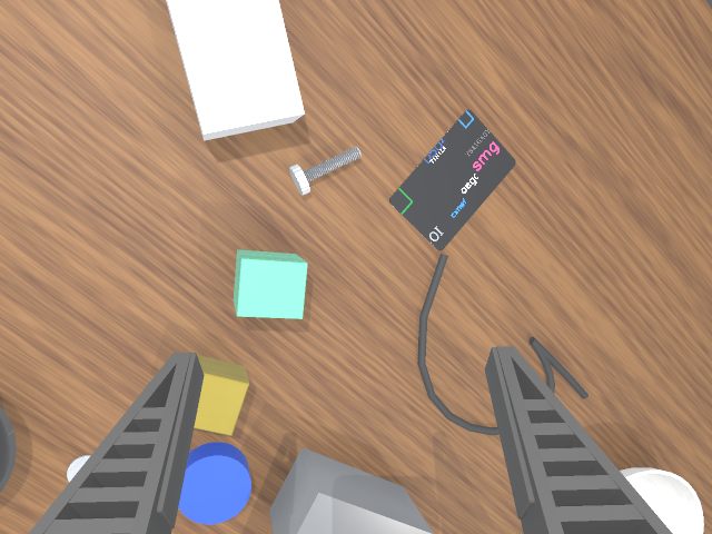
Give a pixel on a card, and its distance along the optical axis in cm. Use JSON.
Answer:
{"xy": [453, 180], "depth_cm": 37.5}

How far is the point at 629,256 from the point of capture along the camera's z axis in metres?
0.425

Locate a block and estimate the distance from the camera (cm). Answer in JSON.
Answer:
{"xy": [269, 285], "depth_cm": 30.7}

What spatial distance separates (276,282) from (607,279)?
26.9 centimetres

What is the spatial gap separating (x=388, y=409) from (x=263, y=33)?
10.22 inches

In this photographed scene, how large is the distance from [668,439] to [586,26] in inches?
13.64

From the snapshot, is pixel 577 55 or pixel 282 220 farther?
pixel 577 55

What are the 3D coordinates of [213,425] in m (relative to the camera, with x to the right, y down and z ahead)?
(-0.085, 0.095, 0.321)

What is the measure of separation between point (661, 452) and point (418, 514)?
0.792ft

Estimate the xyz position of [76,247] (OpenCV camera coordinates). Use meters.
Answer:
(-0.166, -0.012, 0.319)

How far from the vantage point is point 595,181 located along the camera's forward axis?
407mm

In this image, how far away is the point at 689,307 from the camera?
449 millimetres

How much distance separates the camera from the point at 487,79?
372 millimetres

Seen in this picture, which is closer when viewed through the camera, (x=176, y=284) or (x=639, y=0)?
(x=176, y=284)

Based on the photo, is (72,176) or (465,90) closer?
(72,176)

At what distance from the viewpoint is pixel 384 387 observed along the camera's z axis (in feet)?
1.263

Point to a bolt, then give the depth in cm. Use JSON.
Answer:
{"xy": [320, 169], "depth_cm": 33.8}

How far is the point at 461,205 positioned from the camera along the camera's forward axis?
0.380 m

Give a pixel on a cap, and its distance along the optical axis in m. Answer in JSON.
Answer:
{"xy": [215, 483], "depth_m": 0.342}

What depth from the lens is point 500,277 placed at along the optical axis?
397mm

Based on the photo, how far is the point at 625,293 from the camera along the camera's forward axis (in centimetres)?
42.9
